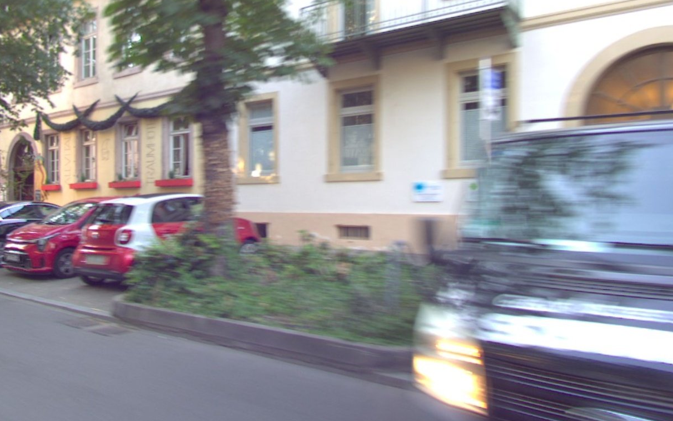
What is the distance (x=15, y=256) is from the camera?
963 cm

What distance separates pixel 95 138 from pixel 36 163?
400cm

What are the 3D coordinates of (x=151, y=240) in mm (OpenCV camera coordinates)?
(-2409, 382, 6978)

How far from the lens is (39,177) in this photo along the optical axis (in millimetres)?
19958

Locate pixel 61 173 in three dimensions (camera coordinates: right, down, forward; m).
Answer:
(-10.13, -1.31, 19.26)

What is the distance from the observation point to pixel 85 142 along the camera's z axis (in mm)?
18880

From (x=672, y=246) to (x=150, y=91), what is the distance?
1609 centimetres

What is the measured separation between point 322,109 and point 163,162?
19.2ft

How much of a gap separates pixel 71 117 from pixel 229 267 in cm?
1488

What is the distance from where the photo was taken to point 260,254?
358 inches

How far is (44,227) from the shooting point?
10017 millimetres

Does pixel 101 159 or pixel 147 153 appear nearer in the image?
pixel 147 153

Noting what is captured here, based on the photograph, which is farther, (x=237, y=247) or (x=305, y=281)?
(x=305, y=281)

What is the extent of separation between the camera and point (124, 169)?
57.8 feet

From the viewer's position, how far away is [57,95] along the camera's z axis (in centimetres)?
1933

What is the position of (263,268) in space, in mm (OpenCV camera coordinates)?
(-1059, 822, 7945)

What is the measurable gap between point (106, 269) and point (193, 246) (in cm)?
196

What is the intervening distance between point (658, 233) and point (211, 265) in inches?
210

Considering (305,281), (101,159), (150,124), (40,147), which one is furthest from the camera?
(40,147)

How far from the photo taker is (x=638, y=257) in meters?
2.64

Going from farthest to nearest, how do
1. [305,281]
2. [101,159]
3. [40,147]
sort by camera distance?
[40,147] → [101,159] → [305,281]

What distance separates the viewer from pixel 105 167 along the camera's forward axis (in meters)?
17.8

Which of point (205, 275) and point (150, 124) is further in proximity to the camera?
point (150, 124)
